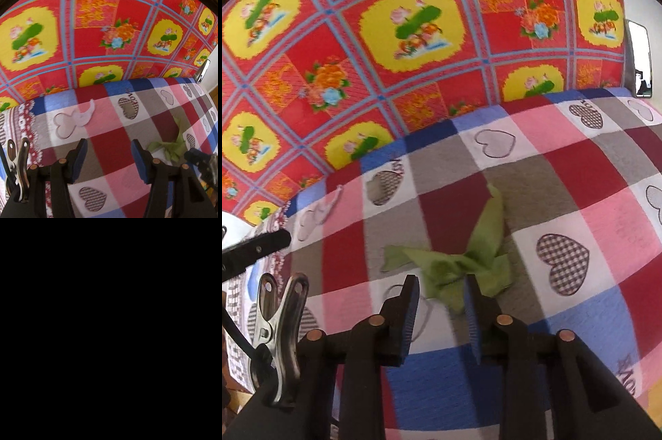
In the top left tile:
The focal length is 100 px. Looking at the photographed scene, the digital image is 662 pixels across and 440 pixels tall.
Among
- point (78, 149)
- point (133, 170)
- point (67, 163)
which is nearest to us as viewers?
point (67, 163)

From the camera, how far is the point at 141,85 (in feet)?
0.922

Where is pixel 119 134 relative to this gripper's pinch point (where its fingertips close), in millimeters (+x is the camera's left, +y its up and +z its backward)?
(-23, -10, -74)

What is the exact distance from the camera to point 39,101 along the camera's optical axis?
203 mm

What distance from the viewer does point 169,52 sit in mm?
225

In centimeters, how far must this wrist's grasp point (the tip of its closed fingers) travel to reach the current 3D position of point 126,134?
8.6

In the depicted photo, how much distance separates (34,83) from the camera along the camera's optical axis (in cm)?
17.6

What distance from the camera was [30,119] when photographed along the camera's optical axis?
0.179 m

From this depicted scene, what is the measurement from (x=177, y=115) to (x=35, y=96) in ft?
1.276

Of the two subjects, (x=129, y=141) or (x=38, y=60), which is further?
(x=129, y=141)

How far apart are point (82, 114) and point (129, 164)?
0.139 metres

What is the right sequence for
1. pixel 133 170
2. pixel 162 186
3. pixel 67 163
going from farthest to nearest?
1. pixel 133 170
2. pixel 67 163
3. pixel 162 186

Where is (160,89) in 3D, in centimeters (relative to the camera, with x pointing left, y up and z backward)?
(-16.1, 6.3, -28.9)

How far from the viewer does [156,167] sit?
64 mm

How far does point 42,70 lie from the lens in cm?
15.9

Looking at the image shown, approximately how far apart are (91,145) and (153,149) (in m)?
0.132

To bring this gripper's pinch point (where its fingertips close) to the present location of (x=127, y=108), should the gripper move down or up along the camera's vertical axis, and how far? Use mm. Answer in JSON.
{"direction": "up", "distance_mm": 44}

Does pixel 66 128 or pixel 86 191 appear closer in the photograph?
pixel 86 191

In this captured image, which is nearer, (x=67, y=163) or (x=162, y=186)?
(x=162, y=186)

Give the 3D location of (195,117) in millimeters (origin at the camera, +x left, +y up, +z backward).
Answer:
(-302, -26, -265)

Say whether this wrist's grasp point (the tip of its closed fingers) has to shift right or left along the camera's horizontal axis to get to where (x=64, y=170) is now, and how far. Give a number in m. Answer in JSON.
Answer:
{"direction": "left", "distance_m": 0.036}

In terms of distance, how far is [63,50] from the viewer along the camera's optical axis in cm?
14.5

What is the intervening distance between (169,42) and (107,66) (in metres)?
0.182

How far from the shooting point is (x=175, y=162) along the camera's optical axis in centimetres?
18.6

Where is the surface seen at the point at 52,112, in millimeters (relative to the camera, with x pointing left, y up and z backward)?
(124, -6, -199)

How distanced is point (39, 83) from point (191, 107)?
0.467m

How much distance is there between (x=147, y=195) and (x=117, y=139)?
5.56 inches
